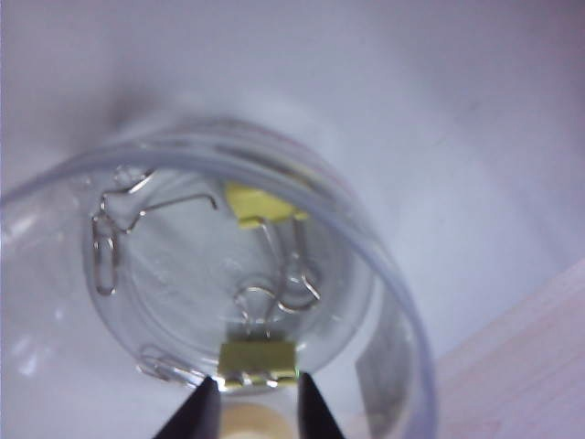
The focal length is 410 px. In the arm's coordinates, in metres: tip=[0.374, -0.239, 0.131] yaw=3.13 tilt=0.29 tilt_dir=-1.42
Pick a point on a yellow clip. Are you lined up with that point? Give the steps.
Yellow clip: pixel (258, 363)
Going straight down, the gripper lands at: (280, 299)
Offset right in the image: about -0.007 m
Offset up in the image: about -0.020 m
Image right, in the arm's axes = (cos(yaw), sin(yaw)) = (cos(3.13), sin(3.13)) = (-1.000, 0.012)
Image up, in the arm's axes = (-sin(yaw), cos(yaw)) = (-0.012, -1.000)
Move = offset right * image right + offset up * image up = -0.007 * (-1.000, 0.012) + (-0.020) * (-0.012, -1.000) = (0.007, 0.020) m
Target = tip + move = (0.374, -0.239) + (0.007, 0.020) = (0.381, -0.219) m
Distance to move = sqrt(0.007^2 + 0.020^2) = 0.021 m
Lined up (within 0.02 m)? 0.021 >= 0.02, so no
